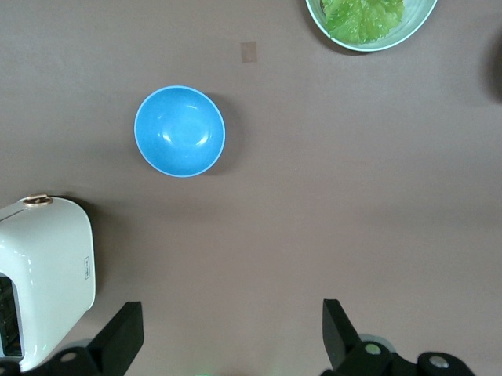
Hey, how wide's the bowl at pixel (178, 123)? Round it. 13 cm
